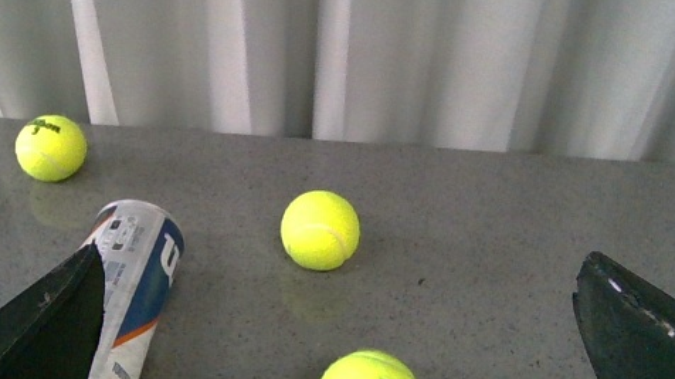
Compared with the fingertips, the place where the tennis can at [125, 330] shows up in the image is lower.
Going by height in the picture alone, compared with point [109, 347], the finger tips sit higher.
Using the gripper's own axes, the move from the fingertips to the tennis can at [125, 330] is 11.1 centimeters left, 22.0 centimeters down and 17.6 centimeters forward.
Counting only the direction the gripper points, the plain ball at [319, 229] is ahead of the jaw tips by 28.1 centimeters.
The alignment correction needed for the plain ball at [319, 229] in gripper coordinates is 2.0 centimeters right and 22.2 centimeters down.
